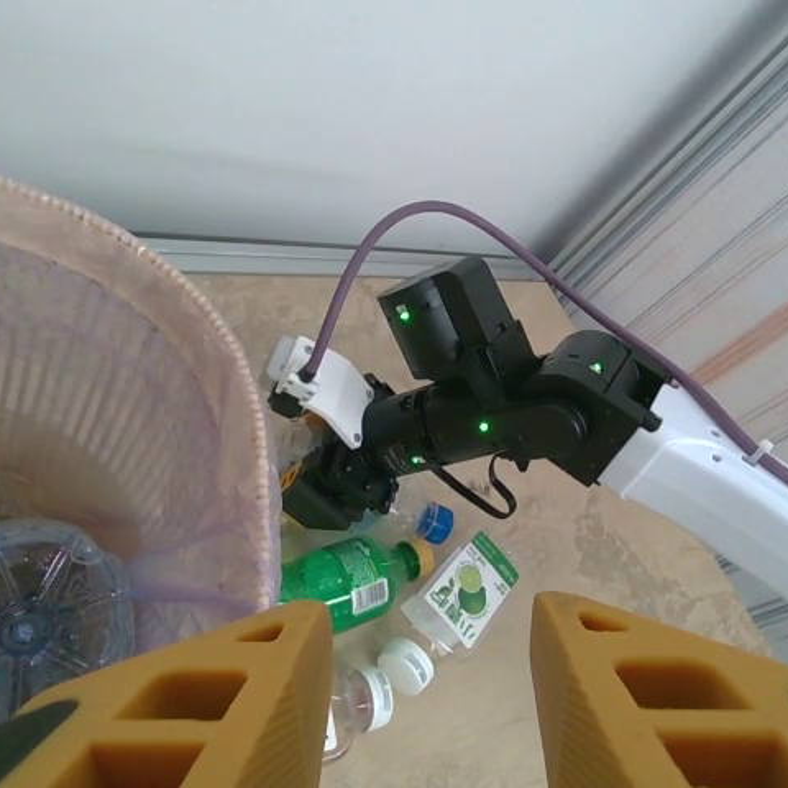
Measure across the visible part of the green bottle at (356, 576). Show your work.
Real size ≈ 5.8 cm
Edge pixels: (344, 540), (371, 620)
Apparent size = √((371 - 344)² + (620 - 540)²) = 84 px
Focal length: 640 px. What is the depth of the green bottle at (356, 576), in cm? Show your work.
Depth = focal length × real size / apparent size = 640 × 5.8 / 84 = 44.2 cm
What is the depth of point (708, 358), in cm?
84.5
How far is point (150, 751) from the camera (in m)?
0.059
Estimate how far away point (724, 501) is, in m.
0.340
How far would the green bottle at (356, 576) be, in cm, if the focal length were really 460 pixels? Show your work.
Depth = focal length × real size / apparent size = 460 × 5.8 / 84 = 31.8 cm
